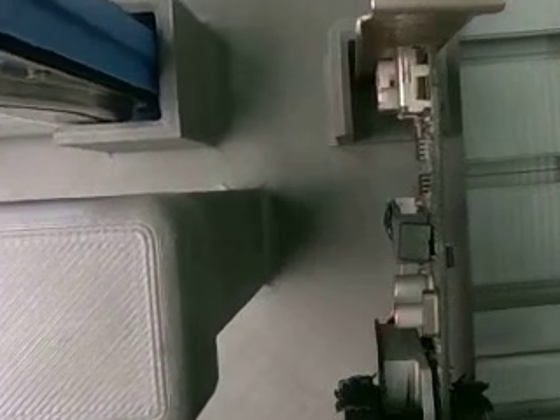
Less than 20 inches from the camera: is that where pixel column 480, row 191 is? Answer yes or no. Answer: Yes.
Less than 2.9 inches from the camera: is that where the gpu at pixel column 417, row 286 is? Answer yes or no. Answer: No.
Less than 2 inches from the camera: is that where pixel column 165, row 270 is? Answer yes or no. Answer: No.
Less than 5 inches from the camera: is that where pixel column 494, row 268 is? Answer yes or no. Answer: No.
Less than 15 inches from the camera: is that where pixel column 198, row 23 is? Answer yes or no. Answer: Yes.
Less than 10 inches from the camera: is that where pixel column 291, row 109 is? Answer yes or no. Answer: Yes.
